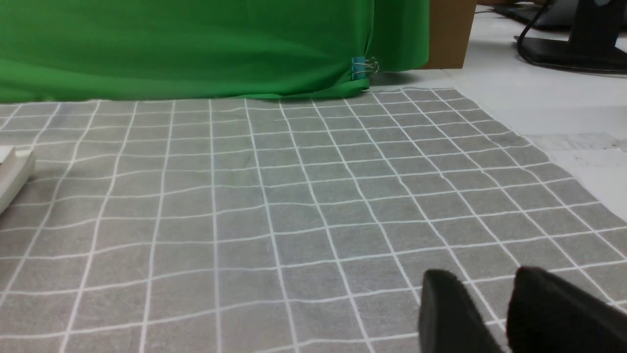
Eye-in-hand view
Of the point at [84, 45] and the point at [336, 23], the point at [336, 23] is higher.
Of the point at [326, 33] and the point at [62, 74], the point at [62, 74] is lower.
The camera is 9 in above the table.
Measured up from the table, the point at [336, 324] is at 0 in.
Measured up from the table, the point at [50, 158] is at 0 in.
